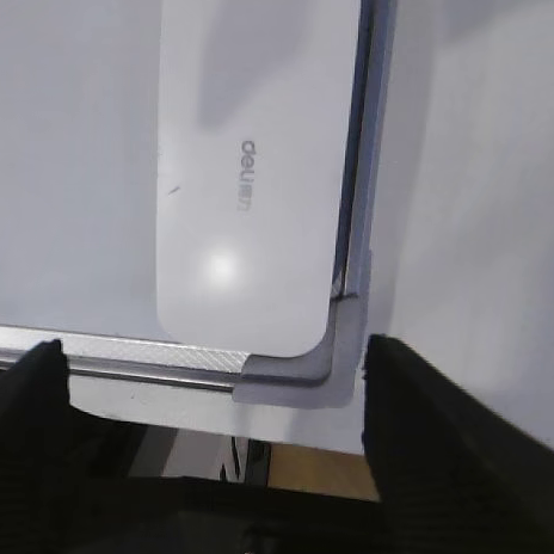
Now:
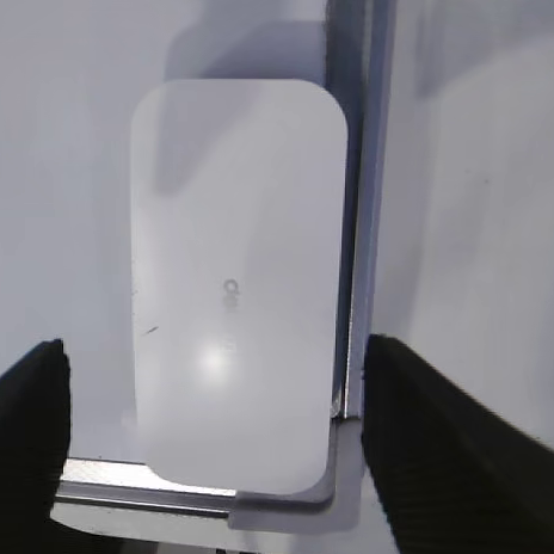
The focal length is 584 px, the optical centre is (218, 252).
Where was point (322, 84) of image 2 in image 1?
out of view
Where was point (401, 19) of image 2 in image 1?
out of view
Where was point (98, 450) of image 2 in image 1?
[116, 328]
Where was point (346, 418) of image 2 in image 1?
[346, 295]
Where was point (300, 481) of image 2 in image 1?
[301, 346]
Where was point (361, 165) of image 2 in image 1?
[371, 56]
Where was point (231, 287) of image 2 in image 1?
[248, 147]
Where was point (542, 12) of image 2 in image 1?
out of view
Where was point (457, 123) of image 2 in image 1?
[461, 20]
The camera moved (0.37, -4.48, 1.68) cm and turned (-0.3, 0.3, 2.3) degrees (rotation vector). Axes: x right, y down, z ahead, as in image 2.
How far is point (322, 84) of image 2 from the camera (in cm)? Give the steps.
In image 1: out of view, so can't triangulate
Depth ≈ 19.0 cm
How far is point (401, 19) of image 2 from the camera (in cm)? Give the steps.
In image 1: out of view, so can't triangulate
Depth ≈ 18.7 cm
